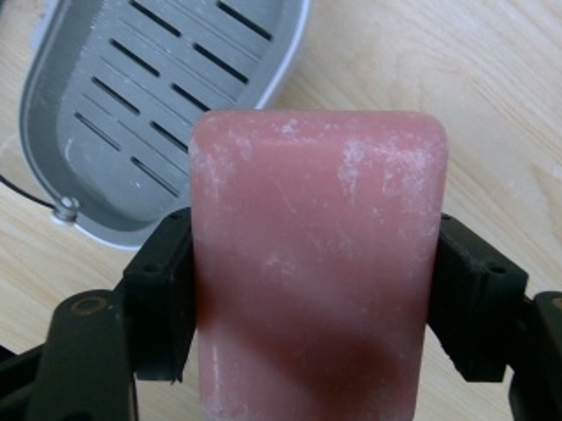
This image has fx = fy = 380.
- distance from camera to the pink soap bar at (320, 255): 6.6 cm
